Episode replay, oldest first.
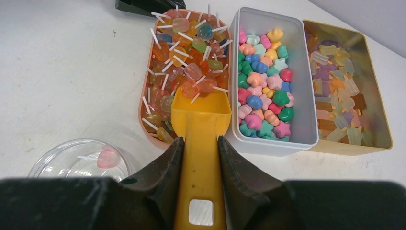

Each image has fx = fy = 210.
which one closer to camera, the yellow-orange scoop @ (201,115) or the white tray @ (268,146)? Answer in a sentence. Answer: Looking at the yellow-orange scoop @ (201,115) and the white tray @ (268,146), what sits nearer the lens is the yellow-orange scoop.
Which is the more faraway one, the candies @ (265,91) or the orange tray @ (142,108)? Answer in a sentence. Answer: Measured from the camera, the farther of the candies @ (265,91) and the orange tray @ (142,108) is the candies.
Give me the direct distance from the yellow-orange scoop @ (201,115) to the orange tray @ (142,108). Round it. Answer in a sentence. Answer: As the crow flies, the yellow-orange scoop @ (201,115) to the orange tray @ (142,108) is 4 inches.
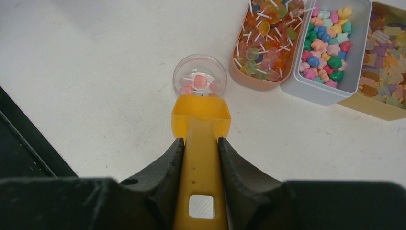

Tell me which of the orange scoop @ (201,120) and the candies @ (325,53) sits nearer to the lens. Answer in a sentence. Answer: Out of the orange scoop @ (201,120) and the candies @ (325,53), closest to the camera is the orange scoop.
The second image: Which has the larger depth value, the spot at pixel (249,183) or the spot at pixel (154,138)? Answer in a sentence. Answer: Comparing the spot at pixel (154,138) and the spot at pixel (249,183), the more distant object is the spot at pixel (154,138).
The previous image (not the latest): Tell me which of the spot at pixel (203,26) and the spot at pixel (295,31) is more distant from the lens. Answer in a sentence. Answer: Of the two, the spot at pixel (203,26) and the spot at pixel (295,31), the farther is the spot at pixel (295,31).
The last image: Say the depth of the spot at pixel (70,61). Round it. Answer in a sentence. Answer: The distance between the camera and the spot at pixel (70,61) comes out to 15 inches.
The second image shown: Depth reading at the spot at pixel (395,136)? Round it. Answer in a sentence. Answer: Looking through the camera, the spot at pixel (395,136) is about 14 inches away.
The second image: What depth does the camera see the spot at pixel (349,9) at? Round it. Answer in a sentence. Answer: The spot at pixel (349,9) has a depth from the camera of 15 inches.
